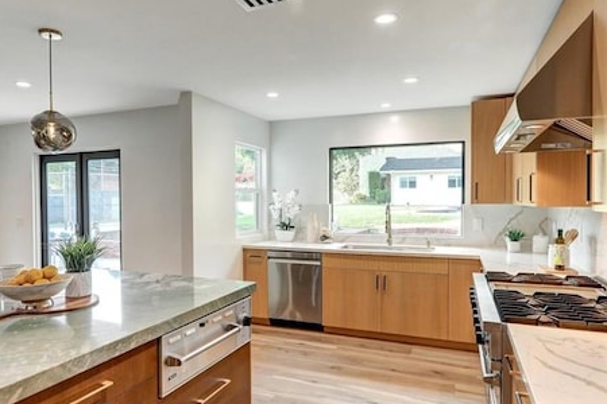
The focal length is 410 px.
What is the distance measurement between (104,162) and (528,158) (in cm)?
429

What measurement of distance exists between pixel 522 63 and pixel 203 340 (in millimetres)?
2851

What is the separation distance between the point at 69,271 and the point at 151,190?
8.92ft

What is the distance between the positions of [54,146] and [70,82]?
1.23 metres

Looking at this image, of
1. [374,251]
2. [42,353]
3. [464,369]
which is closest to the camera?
[42,353]

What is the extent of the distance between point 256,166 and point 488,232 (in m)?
2.68

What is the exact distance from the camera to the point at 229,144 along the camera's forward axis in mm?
4301

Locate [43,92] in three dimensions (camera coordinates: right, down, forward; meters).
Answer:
(-2.38, -1.00, 3.67)

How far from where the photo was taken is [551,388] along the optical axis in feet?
3.74

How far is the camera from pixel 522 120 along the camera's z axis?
64.5 inches

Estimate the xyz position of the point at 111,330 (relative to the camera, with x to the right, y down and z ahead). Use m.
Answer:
(-0.70, 0.47, 1.43)

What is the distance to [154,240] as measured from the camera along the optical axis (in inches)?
176

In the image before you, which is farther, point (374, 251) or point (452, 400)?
point (374, 251)

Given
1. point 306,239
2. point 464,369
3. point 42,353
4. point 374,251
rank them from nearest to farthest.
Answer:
point 42,353, point 464,369, point 374,251, point 306,239

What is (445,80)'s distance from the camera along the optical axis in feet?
11.5

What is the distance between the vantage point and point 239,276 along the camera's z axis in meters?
4.47

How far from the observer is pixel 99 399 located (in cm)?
129

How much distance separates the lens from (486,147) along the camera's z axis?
392 centimetres

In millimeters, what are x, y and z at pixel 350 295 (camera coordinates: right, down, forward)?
(449, 934, 4112)

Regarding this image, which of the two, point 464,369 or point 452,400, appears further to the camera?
point 464,369

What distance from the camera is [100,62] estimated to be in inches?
115

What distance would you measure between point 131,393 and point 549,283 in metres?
2.29

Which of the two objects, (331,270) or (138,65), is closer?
(138,65)
